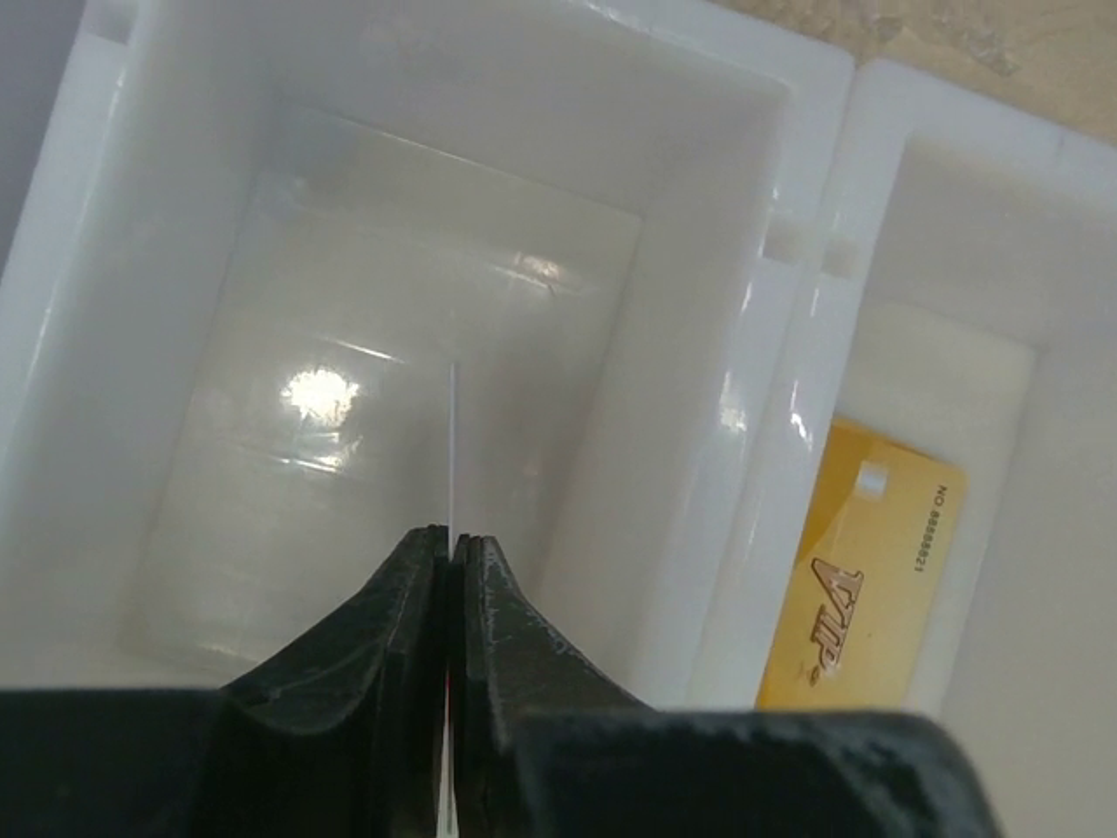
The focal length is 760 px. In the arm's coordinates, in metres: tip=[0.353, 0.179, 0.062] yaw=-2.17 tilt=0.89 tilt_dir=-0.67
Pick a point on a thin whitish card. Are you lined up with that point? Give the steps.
Thin whitish card: at (454, 447)
Where the gripper would land if lowered straight down: (444, 525)
Offset right in the picture ~ 0.002 m
Offset up in the picture ~ 0.020 m
Picture right, in the arm's axes = (cos(yaw), sin(yaw)) = (cos(-2.17), sin(-2.17)) = (-0.564, -0.826)
Picture up, in the arm's axes = (-sin(yaw), cos(yaw)) = (0.826, -0.564)
Move = offset right * picture right + offset up * picture up = 0.002 * (-0.564, -0.826) + 0.020 * (0.826, -0.564) = (0.015, -0.013) m
Goal = tip + move = (0.353, 0.179) + (0.015, -0.013) = (0.368, 0.166) m
Distance to move = sqrt(0.015**2 + (-0.013)**2) = 0.01985 m
Lined up (within 0.02 m)? 0.01985 < 0.02, so yes
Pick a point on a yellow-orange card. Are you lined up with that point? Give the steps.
Yellow-orange card: at (866, 568)
Where the gripper would land if lowered straight down: (444, 525)
Offset right in the picture ~ 0.115 m
Offset up in the picture ~ -0.012 m
Picture right, in the arm's axes = (cos(yaw), sin(yaw)) = (cos(-2.17), sin(-2.17)) = (-0.564, -0.826)
Picture up, in the arm's axes = (-sin(yaw), cos(yaw)) = (0.826, -0.564)
Move = offset right * picture right + offset up * picture up = 0.115 * (-0.564, -0.826) + (-0.012) * (0.826, -0.564) = (-0.075, -0.088) m
Goal = tip + move = (0.353, 0.179) + (-0.075, -0.088) = (0.278, 0.091) m
Distance to move = sqrt((-0.075)**2 + (-0.088)**2) = 0.116 m
Lined up (within 0.02 m)? 0.116 >= 0.02, so no
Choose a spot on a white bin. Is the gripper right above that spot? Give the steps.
White bin: at (781, 311)
Where the gripper would land if lowered straight down: (444, 525)
Offset right in the picture ~ 0.051 m
Offset up in the picture ~ 0.042 m
Picture right, in the arm's axes = (cos(yaw), sin(yaw)) = (cos(-2.17), sin(-2.17)) = (-0.564, -0.826)
Picture up, in the arm's axes = (-sin(yaw), cos(yaw)) = (0.826, -0.564)
Move = offset right * picture right + offset up * picture up = 0.051 * (-0.564, -0.826) + 0.042 * (0.826, -0.564) = (0.006, -0.066) m
Goal = tip + move = (0.353, 0.179) + (0.006, -0.066) = (0.359, 0.113) m
Distance to move = sqrt(0.006**2 + (-0.066)**2) = 0.066 m
Lined up (within 0.02 m)? 0.066 >= 0.02, so no
